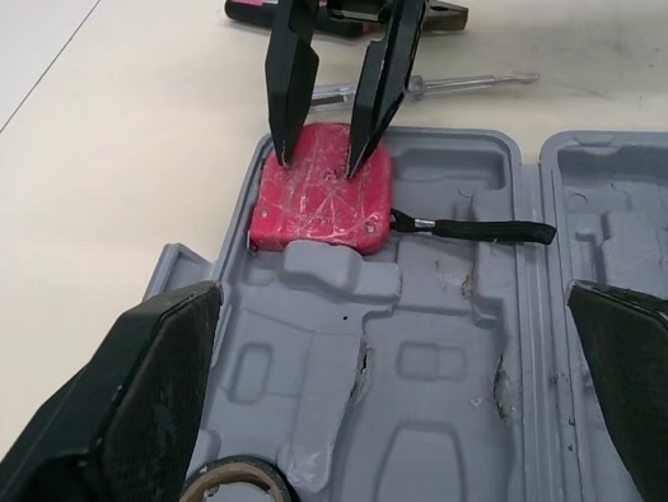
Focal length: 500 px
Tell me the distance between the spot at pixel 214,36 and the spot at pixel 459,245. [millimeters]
They're about 233 millimeters apart.

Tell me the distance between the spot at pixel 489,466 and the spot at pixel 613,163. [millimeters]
They're about 139 millimeters apart.

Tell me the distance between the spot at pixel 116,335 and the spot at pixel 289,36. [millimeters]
They're about 166 millimeters apart.

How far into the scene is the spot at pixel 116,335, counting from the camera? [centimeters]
I'd say 7.2 centimeters.

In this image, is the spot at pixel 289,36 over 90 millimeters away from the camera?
yes

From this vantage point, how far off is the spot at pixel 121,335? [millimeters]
72 millimeters, roughly.

